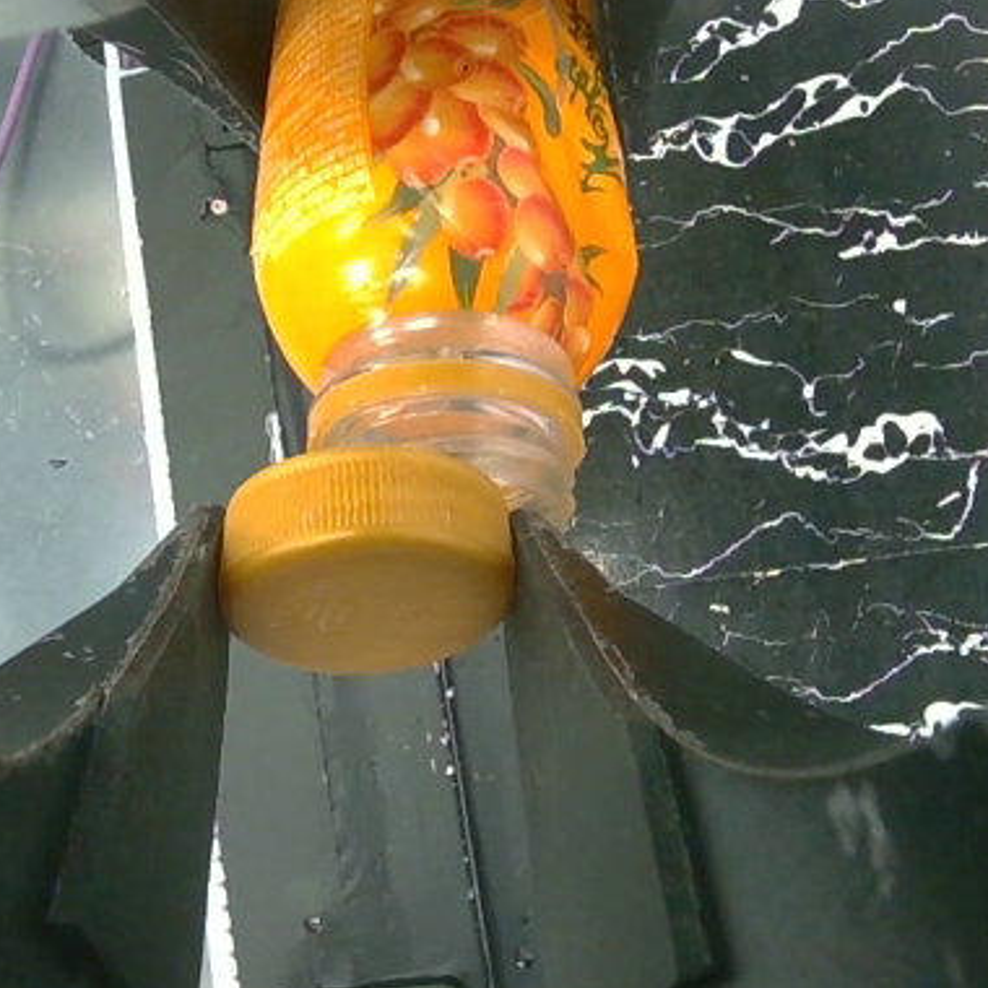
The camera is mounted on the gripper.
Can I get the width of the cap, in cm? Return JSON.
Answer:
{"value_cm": 3.5}
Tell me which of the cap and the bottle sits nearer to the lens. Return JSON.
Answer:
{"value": "cap"}
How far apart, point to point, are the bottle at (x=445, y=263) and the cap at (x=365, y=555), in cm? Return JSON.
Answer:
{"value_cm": 4.5}
